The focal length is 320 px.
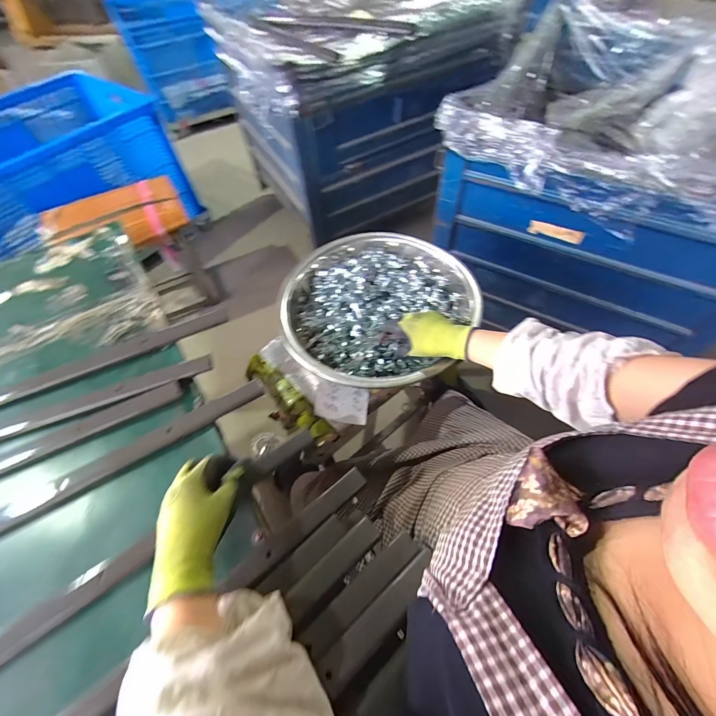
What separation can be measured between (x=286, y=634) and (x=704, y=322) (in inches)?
46.58

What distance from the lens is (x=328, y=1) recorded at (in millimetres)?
1474

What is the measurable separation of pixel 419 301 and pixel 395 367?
15.2cm

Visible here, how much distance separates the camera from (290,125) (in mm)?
1114

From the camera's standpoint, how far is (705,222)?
0.690m

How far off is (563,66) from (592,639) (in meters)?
1.871

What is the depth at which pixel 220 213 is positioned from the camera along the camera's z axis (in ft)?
7.527

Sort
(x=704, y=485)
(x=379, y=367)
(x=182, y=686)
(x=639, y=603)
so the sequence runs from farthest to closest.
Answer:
(x=379, y=367)
(x=182, y=686)
(x=639, y=603)
(x=704, y=485)

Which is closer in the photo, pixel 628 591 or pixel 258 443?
pixel 628 591

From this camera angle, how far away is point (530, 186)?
793 mm

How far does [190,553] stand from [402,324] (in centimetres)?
41.7

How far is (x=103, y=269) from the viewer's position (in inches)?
26.67

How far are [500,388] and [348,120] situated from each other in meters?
1.215

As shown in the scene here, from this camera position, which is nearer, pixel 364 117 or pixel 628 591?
pixel 628 591

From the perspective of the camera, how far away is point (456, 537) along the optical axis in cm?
24.6

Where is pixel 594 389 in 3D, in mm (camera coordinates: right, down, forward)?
(275, 37, 378)

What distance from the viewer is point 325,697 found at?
0.889ft

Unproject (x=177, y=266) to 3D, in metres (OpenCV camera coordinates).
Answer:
(-0.846, -0.432, 1.525)

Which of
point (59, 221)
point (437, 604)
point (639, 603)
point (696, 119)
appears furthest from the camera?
point (59, 221)

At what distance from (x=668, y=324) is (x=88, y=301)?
142.4 cm

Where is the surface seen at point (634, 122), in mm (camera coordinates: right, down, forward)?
(1008, -858, 1182)

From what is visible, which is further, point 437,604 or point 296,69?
point 296,69

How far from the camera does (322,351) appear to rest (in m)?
0.639
